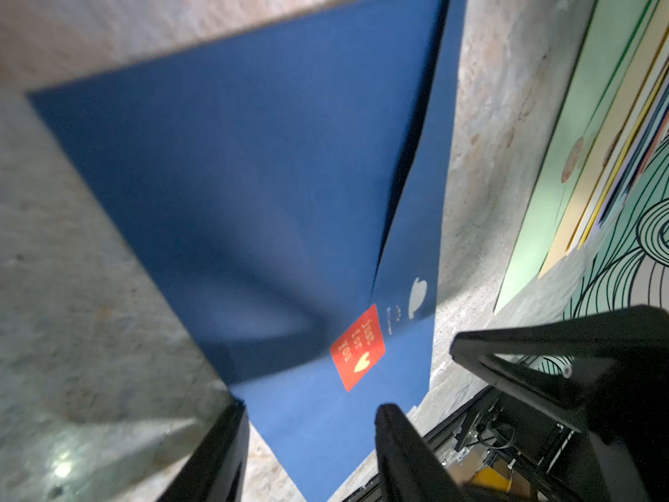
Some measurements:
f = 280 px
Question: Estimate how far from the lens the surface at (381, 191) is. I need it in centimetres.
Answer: Approximately 9.9cm.

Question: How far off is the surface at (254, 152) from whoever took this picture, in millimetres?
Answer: It's about 65mm away.

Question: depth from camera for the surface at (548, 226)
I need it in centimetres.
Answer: Roughly 25.3cm.

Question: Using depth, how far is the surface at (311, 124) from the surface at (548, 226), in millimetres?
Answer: Just about 258mm.

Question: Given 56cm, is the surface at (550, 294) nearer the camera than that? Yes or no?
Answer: yes

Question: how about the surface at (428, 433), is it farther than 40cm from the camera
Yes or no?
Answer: no

